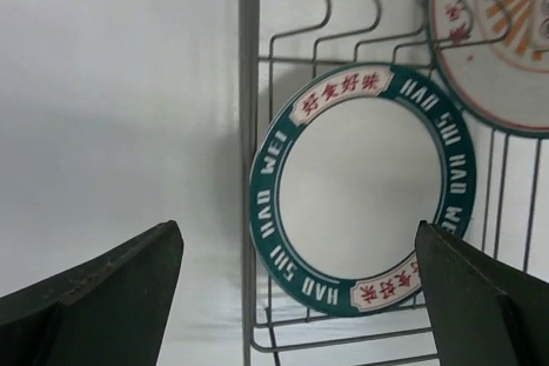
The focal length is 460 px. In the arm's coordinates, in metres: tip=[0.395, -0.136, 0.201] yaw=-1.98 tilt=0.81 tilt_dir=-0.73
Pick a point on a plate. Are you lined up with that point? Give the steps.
Plate: pixel (366, 157)
Going straight down, the gripper lands at: (222, 173)
Error right in the picture: about 0.111 m
Error up in the picture: about 0.009 m
Picture right, in the arm's axes = (cos(yaw), sin(yaw)) = (cos(-1.98), sin(-1.98)) = (-0.398, -0.917)
Picture up, in the arm's axes = (-sin(yaw), cos(yaw)) = (0.917, -0.398)
Move = error right * picture right + error up * picture up = 0.111 * (-0.398, -0.917) + 0.009 * (0.917, -0.398) = (-0.036, -0.105) m
Goal = tip + move = (0.395, -0.136) + (-0.036, -0.105) = (0.359, -0.241) m
Distance to move = sqrt((-0.036)^2 + (-0.105)^2) = 0.111 m
Lined up (within 0.02 m)? 0.111 >= 0.02, so no
